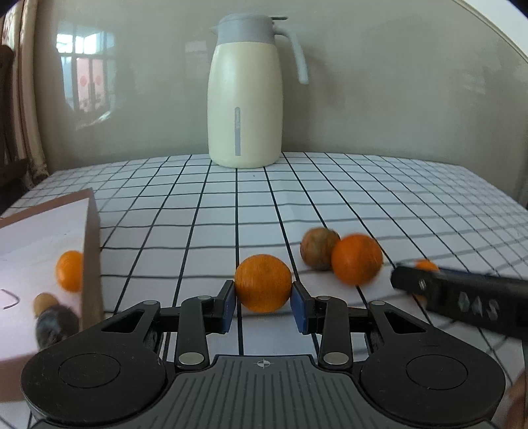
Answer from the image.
Question: If a background remover erased everything farther away than the nearer of the cream thermos jug seen at (x=245, y=99) and the orange seen at (x=262, y=282), would the cream thermos jug seen at (x=245, y=99) be erased?
1: no
2: yes
Answer: 2

Question: If the camera had to face away from the cardboard box seen at (x=90, y=264), which way would it rotate, right or left?
1: left
2: right
Answer: 2

Question: Would the cardboard box seen at (x=90, y=264) be left of centre in a horizontally flipped copy of this image?
1: yes
2: no
Answer: 2

Question: If depth is the z coordinate along the optical axis, pointing away from the lens, is the depth of the cream thermos jug seen at (x=245, y=99) higher than that of the orange seen at (x=262, y=282)?
1: yes
2: no
Answer: 1

